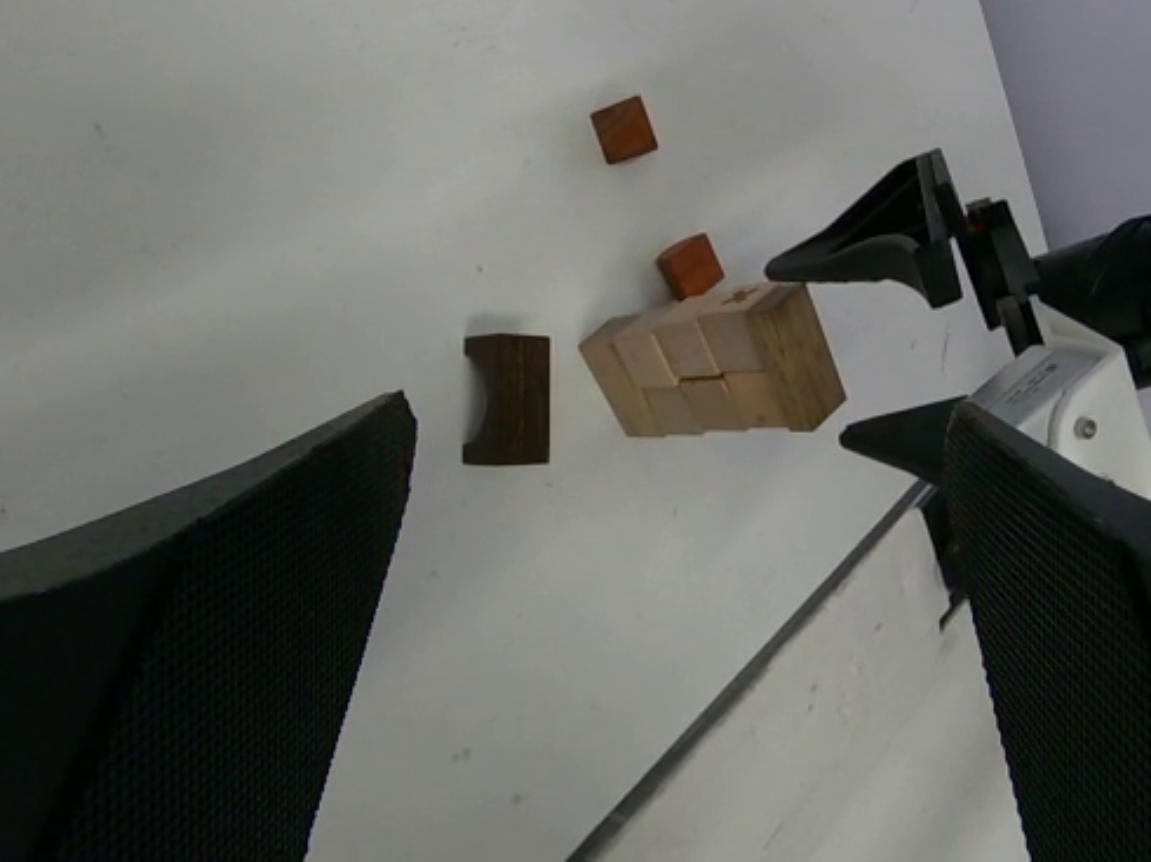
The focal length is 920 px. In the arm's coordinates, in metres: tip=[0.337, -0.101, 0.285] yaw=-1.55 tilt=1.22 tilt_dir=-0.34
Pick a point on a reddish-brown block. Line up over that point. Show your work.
Reddish-brown block: at (623, 128)
Going straight down, the gripper lands at: (184, 444)
Error right in the image ≈ 0.187 m
Error up in the image ≈ 0.173 m
Image right, in the arm's axes = (cos(yaw), sin(yaw)) = (cos(-1.55), sin(-1.55)) = (0.021, -1.000)
Image up, in the arm's axes = (-sin(yaw), cos(yaw)) = (1.000, 0.021)
Move = error right * image right + error up * image up = 0.187 * (0.021, -1.000) + 0.173 * (1.000, 0.021) = (0.177, -0.183) m
Goal = tip + move = (0.337, -0.101) + (0.177, -0.183) = (0.514, -0.284) m
Distance to move = sqrt(0.177^2 + (-0.183)^2) = 0.255 m
Lined up before the move (within 0.02 m)? 0.255 >= 0.02, so no
